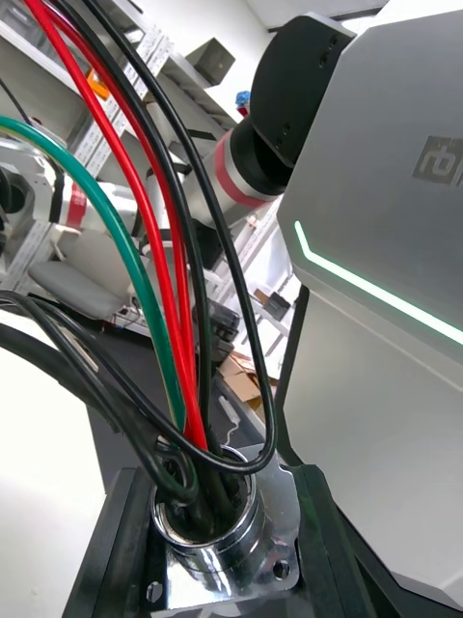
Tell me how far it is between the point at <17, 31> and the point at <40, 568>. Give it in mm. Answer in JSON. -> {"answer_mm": 2621}
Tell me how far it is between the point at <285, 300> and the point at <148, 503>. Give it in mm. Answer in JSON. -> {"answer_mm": 2951}
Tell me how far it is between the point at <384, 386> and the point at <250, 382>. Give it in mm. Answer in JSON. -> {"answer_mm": 2903}
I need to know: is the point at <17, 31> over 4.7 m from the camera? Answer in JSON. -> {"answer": false}
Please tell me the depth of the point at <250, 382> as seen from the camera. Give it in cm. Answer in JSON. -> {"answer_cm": 301.7}
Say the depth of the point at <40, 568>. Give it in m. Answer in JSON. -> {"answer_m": 0.435}
